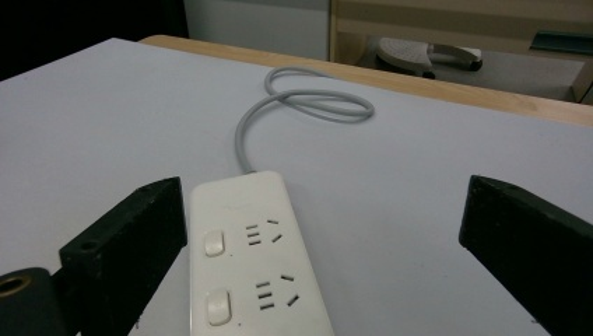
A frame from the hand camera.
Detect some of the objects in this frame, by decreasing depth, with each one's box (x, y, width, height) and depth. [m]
- white office chair base: [376, 38, 107, 40], 1.650 m
- white power strip: [190, 172, 143, 164], 0.176 m

